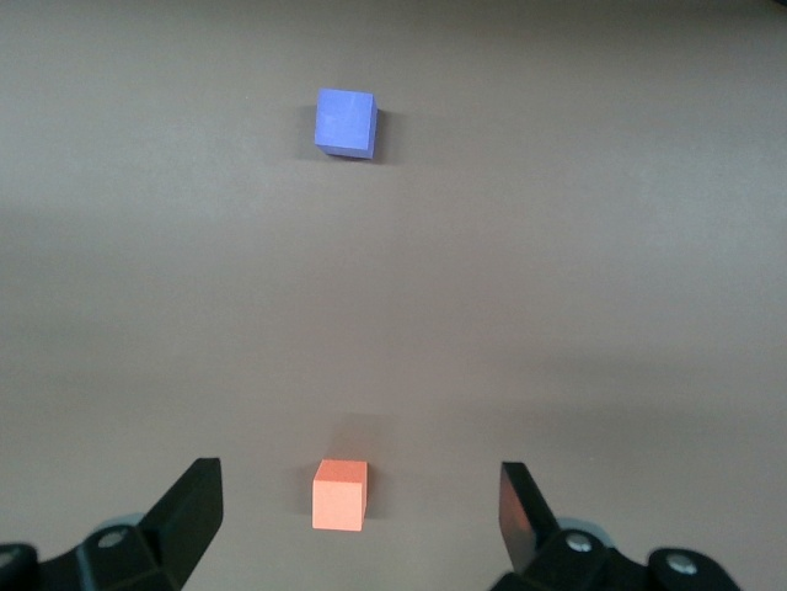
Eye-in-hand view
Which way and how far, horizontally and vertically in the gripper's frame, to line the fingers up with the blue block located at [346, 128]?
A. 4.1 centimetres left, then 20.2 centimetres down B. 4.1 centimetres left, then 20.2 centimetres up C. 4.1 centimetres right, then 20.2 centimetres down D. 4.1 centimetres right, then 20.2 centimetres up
B. 4.1 centimetres left, then 20.2 centimetres up
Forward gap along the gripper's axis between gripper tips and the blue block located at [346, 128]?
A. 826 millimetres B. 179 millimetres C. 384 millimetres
C. 384 millimetres
